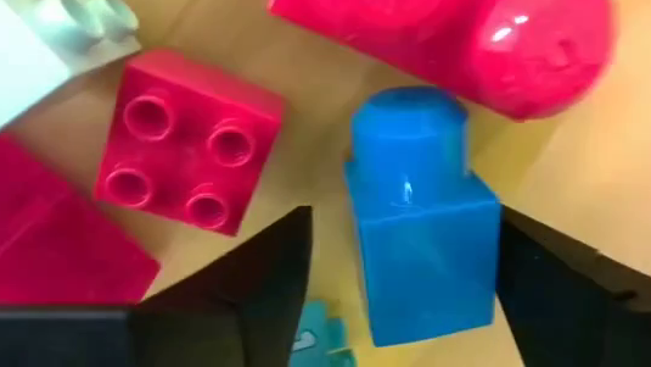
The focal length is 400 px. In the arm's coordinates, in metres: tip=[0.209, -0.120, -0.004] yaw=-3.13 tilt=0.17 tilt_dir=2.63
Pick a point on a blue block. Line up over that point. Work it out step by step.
Blue block: at (420, 227)
Going straight down, the gripper lands at: (398, 220)
Error right in the picture: about -0.003 m
Error up in the picture: about 0.017 m
Picture right, in the arm's axes = (cos(yaw), sin(yaw)) = (cos(-3.13), sin(-3.13)) = (-1.000, -0.012)
Picture up, in the arm's axes = (-sin(yaw), cos(yaw)) = (0.012, -1.000)
Move = error right * picture right + error up * picture up = -0.003 * (-1.000, -0.012) + 0.017 * (0.012, -1.000) = (0.003, -0.017) m
Target = tip + move = (0.209, -0.120) + (0.003, -0.017) = (0.212, -0.137) m
Length of the move = sqrt(0.003^2 + (-0.017)^2) = 0.017 m
Lined up to begin with (within 0.02 m)? 0.017 < 0.02, so yes
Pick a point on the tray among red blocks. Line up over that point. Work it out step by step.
Tray among red blocks: at (190, 154)
Going straight down, the gripper lands at: (398, 220)
Error right in the picture: about -0.047 m
Error up in the picture: about 0.030 m
Picture right, in the arm's axes = (cos(yaw), sin(yaw)) = (cos(-3.13), sin(-3.13)) = (-1.000, -0.012)
Picture up, in the arm's axes = (-sin(yaw), cos(yaw)) = (0.012, -1.000)
Move = error right * picture right + error up * picture up = -0.047 * (-1.000, -0.012) + 0.030 * (0.012, -1.000) = (0.047, -0.029) m
Target = tip + move = (0.209, -0.120) + (0.047, -0.029) = (0.256, -0.149) m
Length of the move = sqrt(0.047^2 + (-0.029)^2) = 0.055 m
Lined up to begin with (within 0.02 m)? 0.055 >= 0.02, so no
